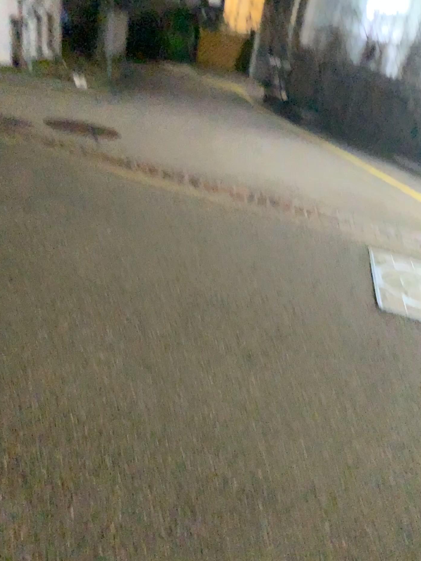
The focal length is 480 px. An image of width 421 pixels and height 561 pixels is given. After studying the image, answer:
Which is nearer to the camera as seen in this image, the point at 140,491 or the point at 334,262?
the point at 140,491

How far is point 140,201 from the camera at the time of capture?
4588 millimetres

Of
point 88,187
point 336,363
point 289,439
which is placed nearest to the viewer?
point 289,439

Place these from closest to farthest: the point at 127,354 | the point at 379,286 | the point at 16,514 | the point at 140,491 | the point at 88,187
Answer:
the point at 16,514 → the point at 140,491 → the point at 127,354 → the point at 379,286 → the point at 88,187

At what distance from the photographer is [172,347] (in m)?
2.64

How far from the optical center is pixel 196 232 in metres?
4.17

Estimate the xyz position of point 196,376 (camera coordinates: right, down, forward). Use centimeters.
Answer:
(-7, 49, 246)

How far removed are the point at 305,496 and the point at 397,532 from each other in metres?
0.37

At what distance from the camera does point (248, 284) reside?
3.49m

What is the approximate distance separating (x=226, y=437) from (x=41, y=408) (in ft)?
2.66

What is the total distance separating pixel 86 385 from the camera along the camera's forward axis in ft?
7.33

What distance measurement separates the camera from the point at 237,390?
7.96 feet

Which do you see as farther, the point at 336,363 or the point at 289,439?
the point at 336,363

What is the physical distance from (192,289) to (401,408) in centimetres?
148

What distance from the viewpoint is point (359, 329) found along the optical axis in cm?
321

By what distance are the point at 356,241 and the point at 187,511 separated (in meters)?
3.54

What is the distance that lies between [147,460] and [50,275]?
60.7 inches

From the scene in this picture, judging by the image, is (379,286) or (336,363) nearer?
(336,363)

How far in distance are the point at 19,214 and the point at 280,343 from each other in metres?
2.31

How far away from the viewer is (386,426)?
2404 mm

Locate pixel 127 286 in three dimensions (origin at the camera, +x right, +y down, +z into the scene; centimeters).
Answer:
(-54, 4, 311)

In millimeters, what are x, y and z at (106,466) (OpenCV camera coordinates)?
(-402, 724, 1864)

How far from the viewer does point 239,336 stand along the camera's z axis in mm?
2873
